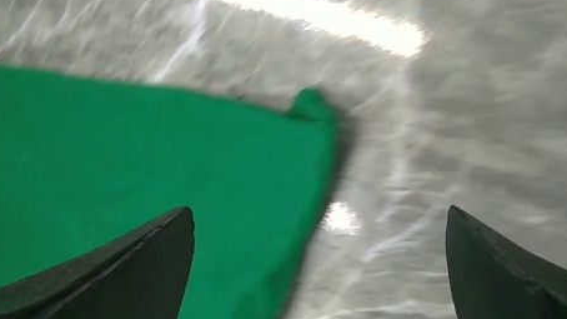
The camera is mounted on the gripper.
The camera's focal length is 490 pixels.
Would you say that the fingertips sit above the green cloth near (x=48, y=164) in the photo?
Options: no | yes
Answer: no
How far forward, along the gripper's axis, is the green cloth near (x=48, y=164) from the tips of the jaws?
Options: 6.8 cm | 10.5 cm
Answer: 10.5 cm
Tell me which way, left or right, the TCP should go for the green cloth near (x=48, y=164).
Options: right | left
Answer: left
